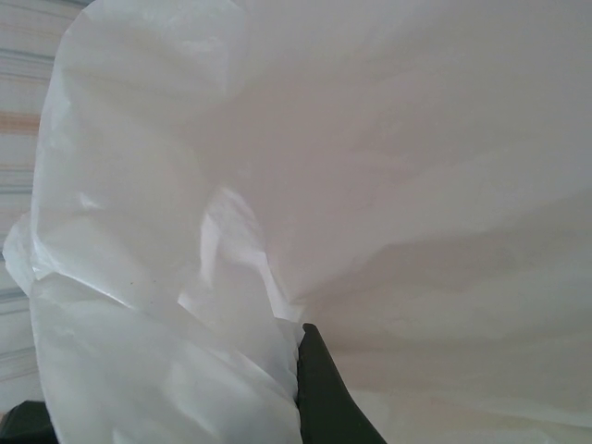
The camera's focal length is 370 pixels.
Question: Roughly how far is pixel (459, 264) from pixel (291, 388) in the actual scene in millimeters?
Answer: 149

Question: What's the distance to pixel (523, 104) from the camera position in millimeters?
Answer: 183

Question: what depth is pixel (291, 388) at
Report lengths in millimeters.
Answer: 85

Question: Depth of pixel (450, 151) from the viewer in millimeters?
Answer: 200

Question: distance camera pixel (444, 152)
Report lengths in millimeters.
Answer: 201

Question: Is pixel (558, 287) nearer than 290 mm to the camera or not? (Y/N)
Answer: Y

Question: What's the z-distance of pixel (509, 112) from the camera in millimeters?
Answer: 186

